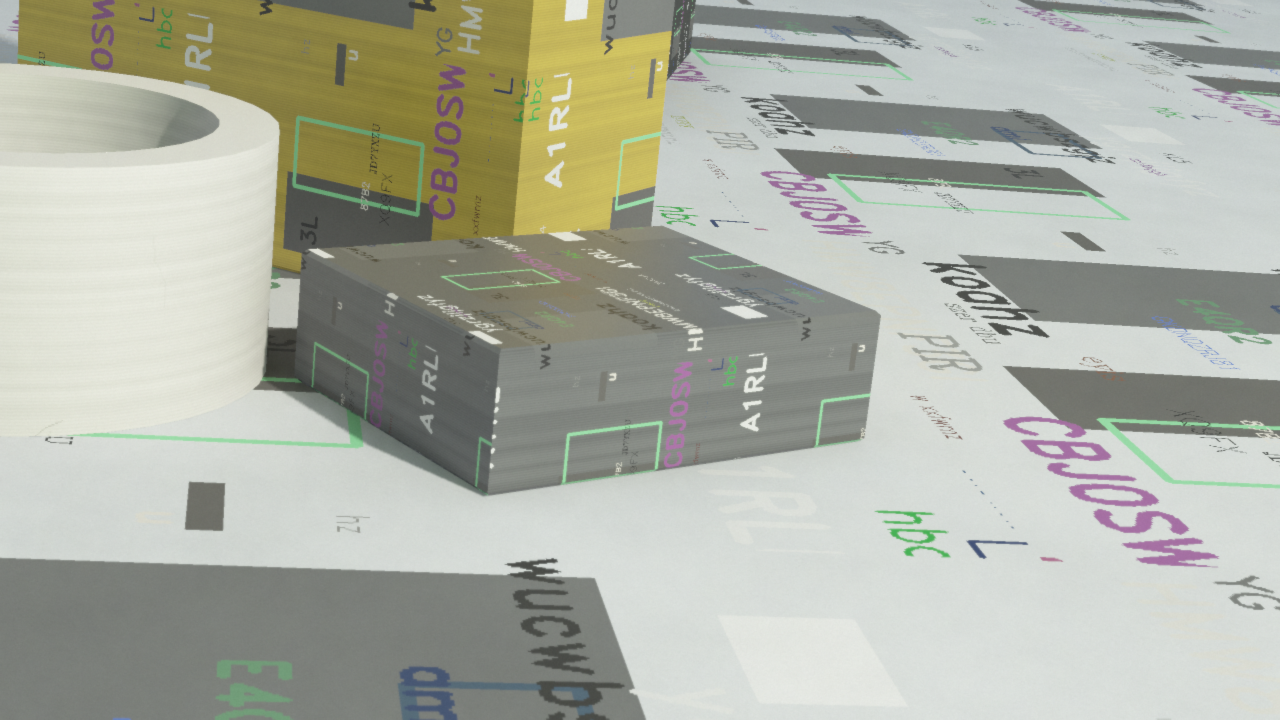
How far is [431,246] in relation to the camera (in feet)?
1.46

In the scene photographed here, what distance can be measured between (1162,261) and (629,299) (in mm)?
250

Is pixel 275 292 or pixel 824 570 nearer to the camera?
pixel 824 570

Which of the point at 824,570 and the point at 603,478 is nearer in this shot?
the point at 824,570

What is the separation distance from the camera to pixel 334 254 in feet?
1.42

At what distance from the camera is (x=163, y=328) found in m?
0.40

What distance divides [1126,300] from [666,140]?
0.639 feet

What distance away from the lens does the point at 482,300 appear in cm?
41.0

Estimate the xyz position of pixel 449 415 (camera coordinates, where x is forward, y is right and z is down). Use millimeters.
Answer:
(395, -33, 10)

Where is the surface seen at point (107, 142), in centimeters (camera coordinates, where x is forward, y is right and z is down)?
(46.4, -10.9, -4.5)

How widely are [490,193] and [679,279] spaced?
0.213 feet

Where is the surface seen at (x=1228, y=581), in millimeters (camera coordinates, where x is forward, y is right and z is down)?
(385, 100, 38)

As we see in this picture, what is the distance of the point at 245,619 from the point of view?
329 mm

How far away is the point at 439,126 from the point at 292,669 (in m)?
0.20

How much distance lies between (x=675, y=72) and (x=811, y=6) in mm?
257

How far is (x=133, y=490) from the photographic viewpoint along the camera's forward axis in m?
0.37

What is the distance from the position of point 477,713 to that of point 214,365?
13.1cm

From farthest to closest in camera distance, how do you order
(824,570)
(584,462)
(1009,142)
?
(1009,142), (584,462), (824,570)

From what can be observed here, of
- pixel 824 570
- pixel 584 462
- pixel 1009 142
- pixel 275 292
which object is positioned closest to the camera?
pixel 824 570

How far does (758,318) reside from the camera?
41.8cm

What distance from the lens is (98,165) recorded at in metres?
0.39

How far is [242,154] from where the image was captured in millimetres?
410
